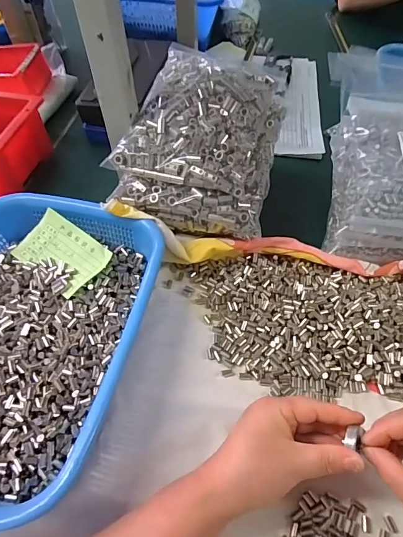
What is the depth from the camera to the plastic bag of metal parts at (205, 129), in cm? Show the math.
Edges: (213, 56), (172, 229)
Actual size across the view ~ 20.9 cm
Apparent size = sqrt((213 - 172)**2 + (229 - 56)**2) = 178 px
Focal length ~ 380 px
Distance from the camera = focal length * actual size / apparent size = 380 * 20.9 / 178 = 44.6 cm
